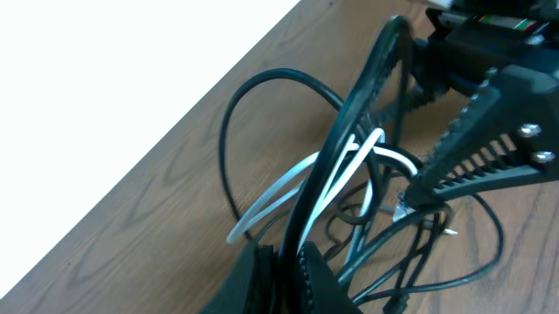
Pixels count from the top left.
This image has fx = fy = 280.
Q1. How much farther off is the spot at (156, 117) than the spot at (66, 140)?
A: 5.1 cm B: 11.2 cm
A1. B

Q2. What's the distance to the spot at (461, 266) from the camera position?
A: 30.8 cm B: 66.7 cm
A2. A

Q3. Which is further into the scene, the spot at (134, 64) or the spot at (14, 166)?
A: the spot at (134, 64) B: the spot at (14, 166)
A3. A

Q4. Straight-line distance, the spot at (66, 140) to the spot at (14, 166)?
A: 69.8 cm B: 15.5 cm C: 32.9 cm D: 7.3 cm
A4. D

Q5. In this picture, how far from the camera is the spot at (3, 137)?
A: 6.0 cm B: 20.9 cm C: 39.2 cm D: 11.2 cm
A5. C

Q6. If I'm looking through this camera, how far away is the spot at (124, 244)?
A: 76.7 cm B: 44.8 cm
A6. B

